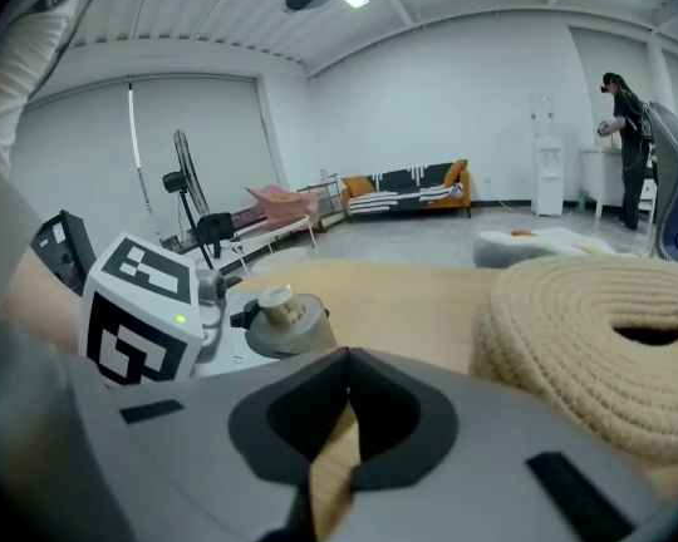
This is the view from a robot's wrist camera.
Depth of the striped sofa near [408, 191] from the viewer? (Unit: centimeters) 219.9 cm
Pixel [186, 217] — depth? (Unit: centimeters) 184.6 cm
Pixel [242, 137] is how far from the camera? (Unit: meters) 2.137 m
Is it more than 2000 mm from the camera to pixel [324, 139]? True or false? true
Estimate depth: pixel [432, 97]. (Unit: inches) 69.5 in
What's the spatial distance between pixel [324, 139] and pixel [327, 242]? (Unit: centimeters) 215.8 cm
